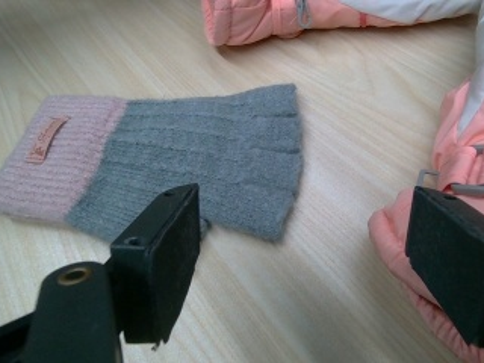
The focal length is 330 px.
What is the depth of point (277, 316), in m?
0.138
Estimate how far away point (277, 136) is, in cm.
17.6
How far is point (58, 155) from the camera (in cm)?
17.1
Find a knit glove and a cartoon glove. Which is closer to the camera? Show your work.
Knit glove: at (108, 150), depth ≈ 17.3 cm
Cartoon glove: at (242, 20), depth ≈ 19.8 cm
Comparison: 17.3 < 19.8
Closer to the camera: knit glove
